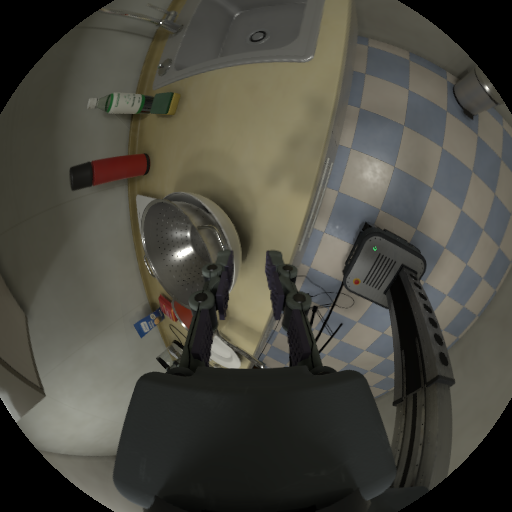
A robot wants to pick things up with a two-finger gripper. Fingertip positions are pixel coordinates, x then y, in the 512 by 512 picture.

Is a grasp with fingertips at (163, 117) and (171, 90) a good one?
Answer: Yes

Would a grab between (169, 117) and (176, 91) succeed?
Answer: Yes

